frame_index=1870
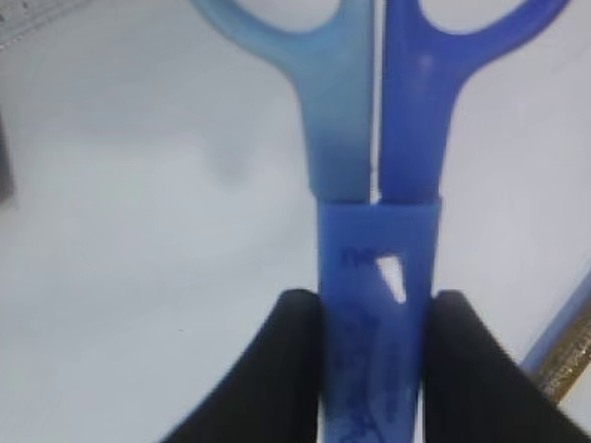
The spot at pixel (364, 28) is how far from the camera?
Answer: It's 9.3 cm away.
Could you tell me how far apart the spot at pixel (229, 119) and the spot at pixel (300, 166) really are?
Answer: Straight line: 3.1 cm.
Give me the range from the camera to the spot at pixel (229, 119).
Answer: Close to 26.8 cm.
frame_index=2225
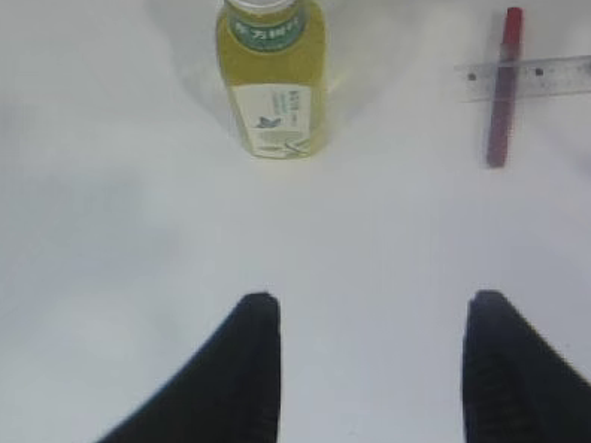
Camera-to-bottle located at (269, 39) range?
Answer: 36.9 cm, roughly.
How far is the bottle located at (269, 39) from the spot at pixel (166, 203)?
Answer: Approximately 18.3 cm.
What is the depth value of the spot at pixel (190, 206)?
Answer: The depth is 51.4 cm.
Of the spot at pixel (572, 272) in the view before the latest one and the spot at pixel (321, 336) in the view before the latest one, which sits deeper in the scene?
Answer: The spot at pixel (572, 272) in the view before the latest one is deeper.
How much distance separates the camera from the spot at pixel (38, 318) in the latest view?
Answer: The depth is 49.9 cm.
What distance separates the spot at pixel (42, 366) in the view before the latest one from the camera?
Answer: The spot at pixel (42, 366) in the view before the latest one sits about 29.4 cm away.
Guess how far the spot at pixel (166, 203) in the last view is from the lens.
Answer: About 51.5 cm from the camera.
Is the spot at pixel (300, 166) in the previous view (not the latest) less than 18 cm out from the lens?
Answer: no
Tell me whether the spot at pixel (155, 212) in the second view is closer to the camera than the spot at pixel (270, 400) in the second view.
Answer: no
